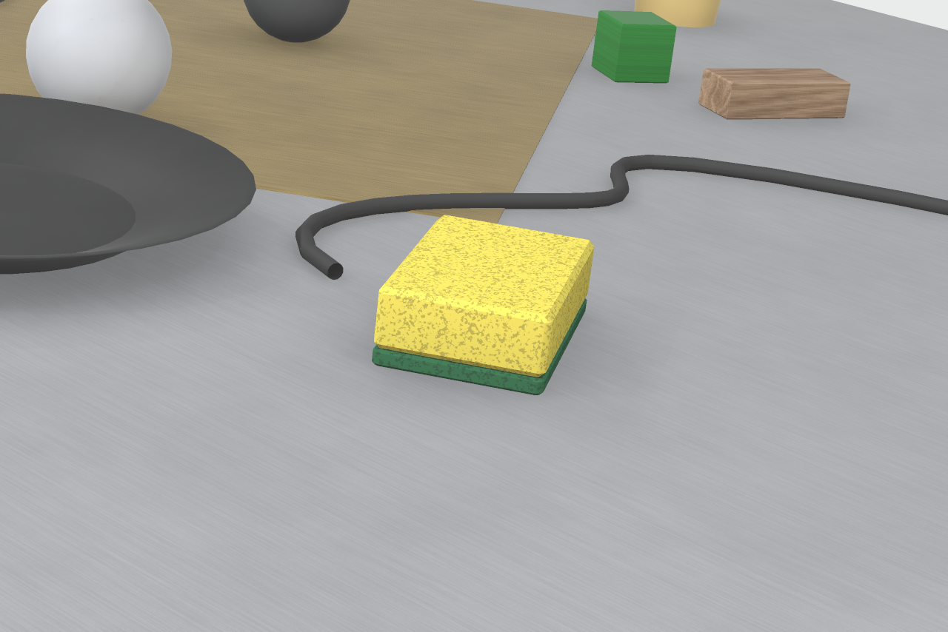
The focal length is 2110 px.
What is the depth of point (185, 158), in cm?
83.5
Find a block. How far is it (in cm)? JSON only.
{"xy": [633, 46], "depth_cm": 109.9}
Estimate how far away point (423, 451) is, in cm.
63.5
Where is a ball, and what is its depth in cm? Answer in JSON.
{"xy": [99, 52], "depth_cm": 88.0}
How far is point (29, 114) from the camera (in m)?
0.867
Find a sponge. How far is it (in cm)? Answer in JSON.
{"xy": [483, 304], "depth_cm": 68.1}
